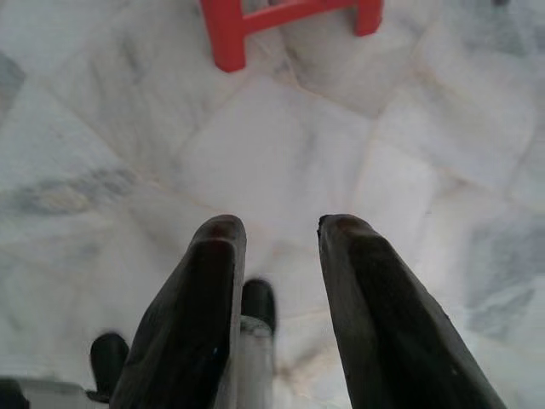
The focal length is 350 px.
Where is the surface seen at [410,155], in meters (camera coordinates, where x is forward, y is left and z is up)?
(0.676, -0.276, 0.088)

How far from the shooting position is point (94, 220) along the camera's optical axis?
694 mm

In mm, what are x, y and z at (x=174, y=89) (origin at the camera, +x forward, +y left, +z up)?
(714, 203, 229)

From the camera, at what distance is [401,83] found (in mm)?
699

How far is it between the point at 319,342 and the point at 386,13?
684 millimetres

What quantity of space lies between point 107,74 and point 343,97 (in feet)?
1.644

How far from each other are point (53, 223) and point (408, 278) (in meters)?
0.790

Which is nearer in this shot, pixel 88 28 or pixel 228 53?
pixel 228 53

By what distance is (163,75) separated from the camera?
719 millimetres

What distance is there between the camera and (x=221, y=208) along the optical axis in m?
0.682

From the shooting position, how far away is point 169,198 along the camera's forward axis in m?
0.690

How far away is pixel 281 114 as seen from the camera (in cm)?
69.6

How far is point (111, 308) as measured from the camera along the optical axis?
67.2 centimetres

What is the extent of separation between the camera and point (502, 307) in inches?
25.43

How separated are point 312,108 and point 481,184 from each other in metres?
0.365

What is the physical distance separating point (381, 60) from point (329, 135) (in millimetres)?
195

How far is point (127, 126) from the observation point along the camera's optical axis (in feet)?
2.334

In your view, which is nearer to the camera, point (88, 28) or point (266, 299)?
point (266, 299)

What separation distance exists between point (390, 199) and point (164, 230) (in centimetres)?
45.0

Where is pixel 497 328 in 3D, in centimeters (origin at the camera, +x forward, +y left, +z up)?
(64.4, -42.9, -24.4)
